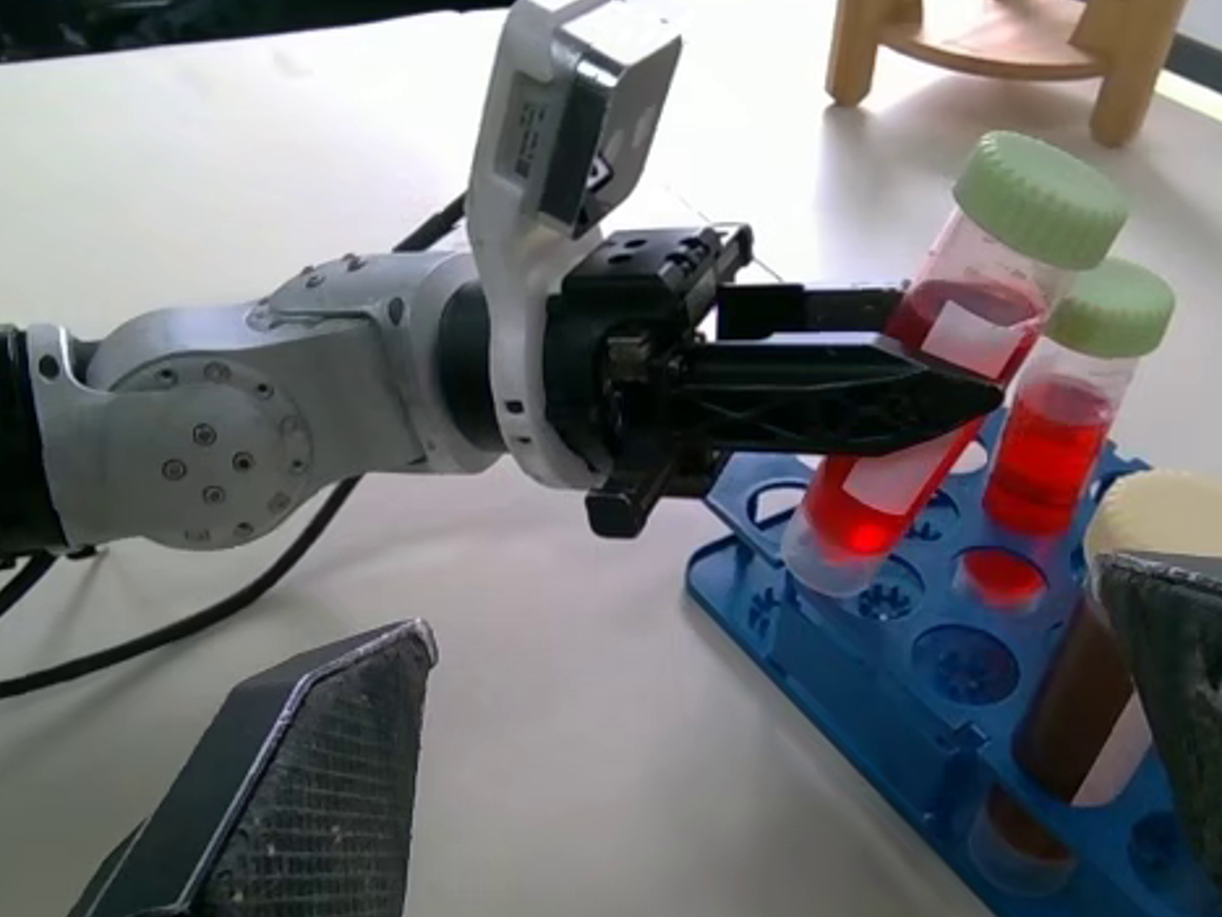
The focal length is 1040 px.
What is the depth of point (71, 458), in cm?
23.2
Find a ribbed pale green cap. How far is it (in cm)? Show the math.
Pixel: (1050, 207)
Opposite edges: (970, 162), (1112, 241)
Apparent size = √((1112 − 970)² + (241 − 162)²) = 162 px
Physical size ≈ 3.3 cm
Distance from the camera = focal length × physical size ÷ apparent size = 1040 × 3.3 ÷ 162 = 21.2 cm
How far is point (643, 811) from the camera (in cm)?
27.2
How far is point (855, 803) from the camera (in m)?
0.281
